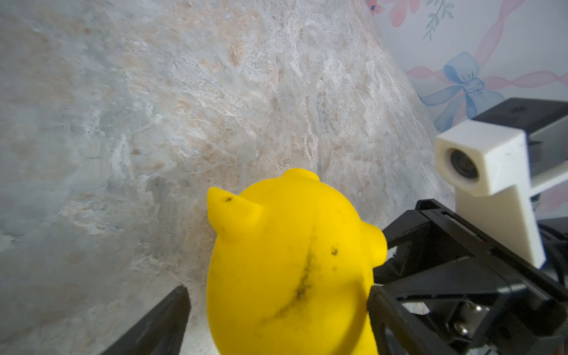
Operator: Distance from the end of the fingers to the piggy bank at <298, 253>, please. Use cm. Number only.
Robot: 2.2
